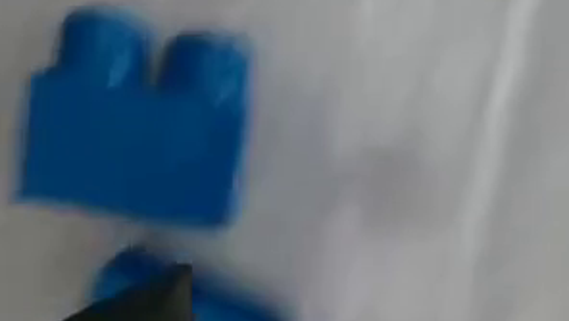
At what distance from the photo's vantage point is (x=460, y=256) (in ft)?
0.729

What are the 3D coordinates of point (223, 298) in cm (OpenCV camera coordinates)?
(-2.0, 4.7, 21.1)

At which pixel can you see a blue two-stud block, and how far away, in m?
[133,122], 0.185 m

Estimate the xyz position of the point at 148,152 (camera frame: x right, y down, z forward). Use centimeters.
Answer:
(-3.9, -0.2, 18.5)

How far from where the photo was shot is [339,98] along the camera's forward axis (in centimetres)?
22.0

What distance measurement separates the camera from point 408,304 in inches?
8.77

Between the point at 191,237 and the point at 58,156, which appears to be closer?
the point at 58,156

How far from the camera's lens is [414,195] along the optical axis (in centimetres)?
22.1

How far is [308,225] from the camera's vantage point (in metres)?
0.222

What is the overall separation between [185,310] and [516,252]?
0.158 metres

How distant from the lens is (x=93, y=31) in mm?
191

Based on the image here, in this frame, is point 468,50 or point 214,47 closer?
point 214,47

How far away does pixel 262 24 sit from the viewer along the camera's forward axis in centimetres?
21.9

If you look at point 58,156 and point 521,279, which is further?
point 521,279

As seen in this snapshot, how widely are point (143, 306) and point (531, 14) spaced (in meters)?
0.185

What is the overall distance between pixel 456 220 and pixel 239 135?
0.289 feet

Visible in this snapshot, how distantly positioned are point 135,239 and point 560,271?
0.155 metres

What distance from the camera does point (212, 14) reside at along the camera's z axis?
219 millimetres
